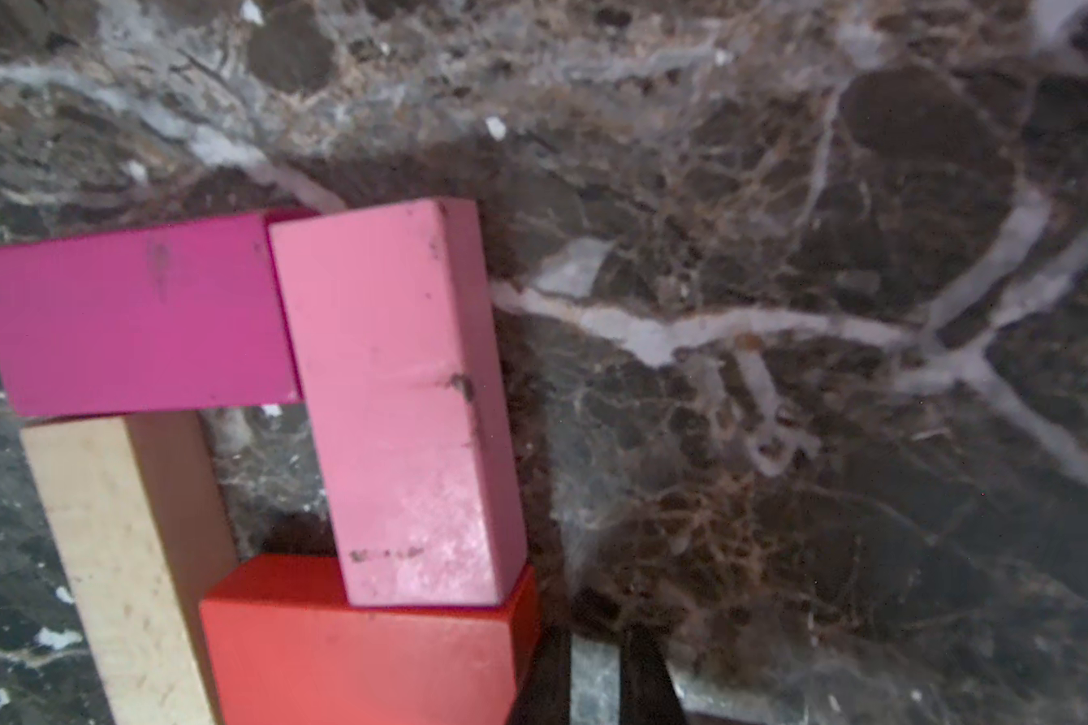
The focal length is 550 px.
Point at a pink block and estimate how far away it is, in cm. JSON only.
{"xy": [399, 405], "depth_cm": 8.5}
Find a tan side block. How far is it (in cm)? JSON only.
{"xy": [130, 599], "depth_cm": 10.4}
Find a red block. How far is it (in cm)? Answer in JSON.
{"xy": [358, 666], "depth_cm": 9.5}
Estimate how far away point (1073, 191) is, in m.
0.076
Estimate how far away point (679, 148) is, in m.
0.084
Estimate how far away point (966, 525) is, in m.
0.087
